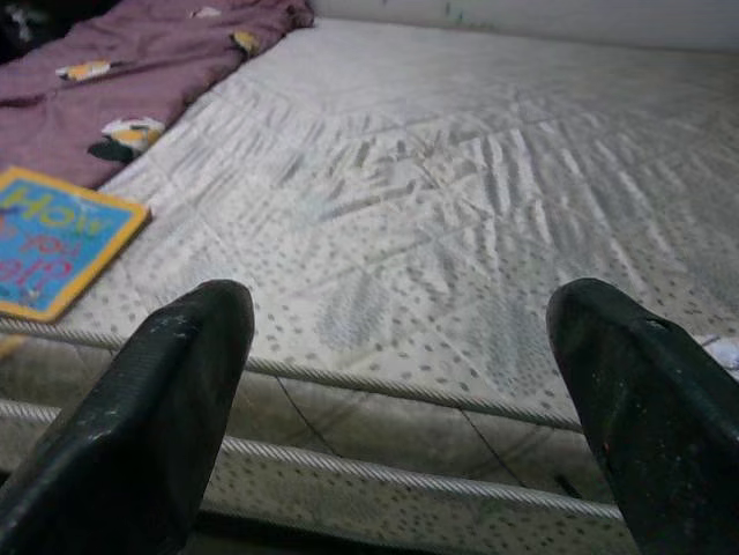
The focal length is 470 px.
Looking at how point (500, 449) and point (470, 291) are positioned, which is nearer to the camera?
point (500, 449)

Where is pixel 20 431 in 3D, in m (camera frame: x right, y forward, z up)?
(-0.312, 0.417, -0.134)

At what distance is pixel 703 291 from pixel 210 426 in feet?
1.809

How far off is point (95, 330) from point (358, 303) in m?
0.232

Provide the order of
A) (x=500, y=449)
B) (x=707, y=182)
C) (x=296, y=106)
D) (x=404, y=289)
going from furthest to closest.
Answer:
(x=296, y=106) > (x=707, y=182) > (x=404, y=289) > (x=500, y=449)

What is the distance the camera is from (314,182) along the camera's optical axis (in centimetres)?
62.1

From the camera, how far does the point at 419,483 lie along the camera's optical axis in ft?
1.223

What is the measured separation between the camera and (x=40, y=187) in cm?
52.1

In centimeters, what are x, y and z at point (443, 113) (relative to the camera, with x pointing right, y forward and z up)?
(12.8, 83.4, 29.5)

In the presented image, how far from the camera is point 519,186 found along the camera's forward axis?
638 mm

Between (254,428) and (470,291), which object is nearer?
(254,428)

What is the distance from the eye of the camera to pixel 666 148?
0.778m

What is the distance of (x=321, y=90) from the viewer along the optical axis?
35.17 inches

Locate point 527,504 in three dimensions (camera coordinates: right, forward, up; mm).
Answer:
(125, 378, -181)

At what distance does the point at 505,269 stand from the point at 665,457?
1.452ft

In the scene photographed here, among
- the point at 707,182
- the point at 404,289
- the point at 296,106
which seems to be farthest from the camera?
the point at 296,106

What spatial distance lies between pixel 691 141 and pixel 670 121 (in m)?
0.089

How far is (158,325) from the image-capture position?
7.3 cm

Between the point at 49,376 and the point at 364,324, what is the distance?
0.887 feet

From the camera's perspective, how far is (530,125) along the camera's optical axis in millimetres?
812

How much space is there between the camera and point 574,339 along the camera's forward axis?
0.092m

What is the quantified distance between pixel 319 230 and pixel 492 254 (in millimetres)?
195

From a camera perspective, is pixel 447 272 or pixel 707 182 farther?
pixel 707 182
